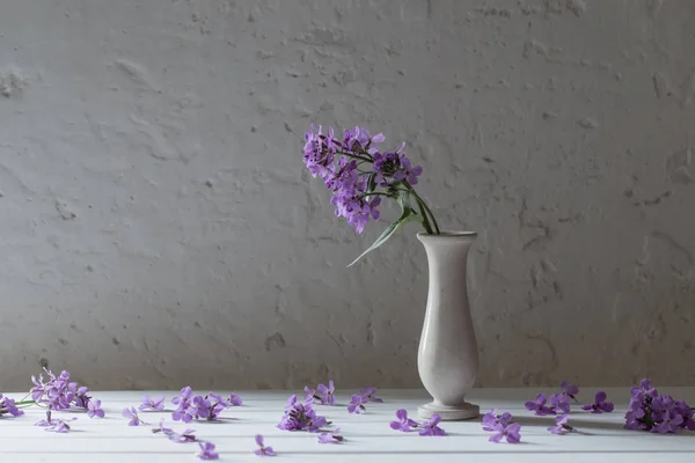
1. Which would the camera see as farther away: the surface at (124, 9) or the white ceramic vase?
surface at (124, 9)
2. Which would the camera see as farther away: the green leaf located at (389, 230) or the surface at (52, 203)?
surface at (52, 203)
3. Tell me the distance between the camera and the purple flower bouquet. (in feet)
4.8
4. please estimate depth for the surface at (652, 34)
(in feet)
5.5
5. How far is the purple flower bouquet located at (366, 179) located from the white ceramic vase located at (447, 329)? (in feet)
0.6
6. Checking: how far is the green leaf located at (389, 230) from the surface at (652, 34)? (in feet)
1.7
7. How much is the distance from the surface at (52, 203) to the surface at (124, 9)? (in feet)
0.8
